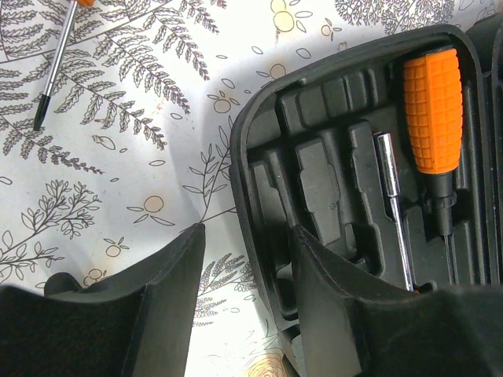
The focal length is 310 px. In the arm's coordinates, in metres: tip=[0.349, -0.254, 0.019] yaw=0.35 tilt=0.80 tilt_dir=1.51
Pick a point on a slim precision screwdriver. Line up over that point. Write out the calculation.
Slim precision screwdriver: at (67, 29)
Where the gripper would land: (245, 230)
Offset right in the picture ≈ -0.070 m
Offset up in the picture ≈ 0.084 m
Picture right, in the arm's axes = (cos(yaw), sin(yaw)) = (cos(0.35), sin(0.35)) = (0.939, 0.343)
Picture up, in the arm's axes = (-sin(yaw), cos(yaw)) = (-0.343, 0.939)
Move = offset right · picture right + offset up · picture up = -0.070 · (0.939, 0.343) + 0.084 · (-0.343, 0.939) = (-0.095, 0.055) m
Goal = tip + move = (0.349, -0.254) + (-0.095, 0.055) = (0.254, -0.199) m
Distance to move = √((-0.095)² + 0.055²) = 0.110 m
Lined up before moving (within 0.02 m)? 0.110 ≥ 0.02, so no
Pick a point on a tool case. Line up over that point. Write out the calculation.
Tool case: at (304, 172)
Where the gripper would land: (245, 230)
Offset right in the picture ≈ 0.020 m
Offset up in the picture ≈ 0.030 m
Picture right, in the arm's axes = (cos(yaw), sin(yaw)) = (cos(0.35), sin(0.35)) = (0.939, 0.343)
Picture up, in the arm's axes = (-sin(yaw), cos(yaw)) = (-0.343, 0.939)
Move = offset right · picture right + offset up · picture up = 0.020 · (0.939, 0.343) + 0.030 · (-0.343, 0.939) = (0.008, 0.035) m
Goal = tip + move = (0.349, -0.254) + (0.008, 0.035) = (0.357, -0.219) m
Distance to move = √(0.008² + 0.035²) = 0.036 m
Lined up before moving (within 0.02 m)? 0.036 ≥ 0.02, so no
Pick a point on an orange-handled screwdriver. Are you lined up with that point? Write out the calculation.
Orange-handled screwdriver: at (432, 76)
Where the gripper would land: (245, 230)
Offset right in the picture ≈ 0.085 m
Offset up in the picture ≈ 0.074 m
Picture right, in the arm's axes = (cos(yaw), sin(yaw)) = (cos(0.35), sin(0.35)) = (0.939, 0.343)
Picture up, in the arm's axes = (-sin(yaw), cos(yaw)) = (-0.343, 0.939)
Move = offset right · picture right + offset up · picture up = 0.085 · (0.939, 0.343) + 0.074 · (-0.343, 0.939) = (0.054, 0.099) m
Goal = tip + move = (0.349, -0.254) + (0.054, 0.099) = (0.403, -0.155) m
Distance to move = √(0.054² + 0.099²) = 0.113 m
Lined up (within 0.02 m)? 0.113 ≥ 0.02, so no
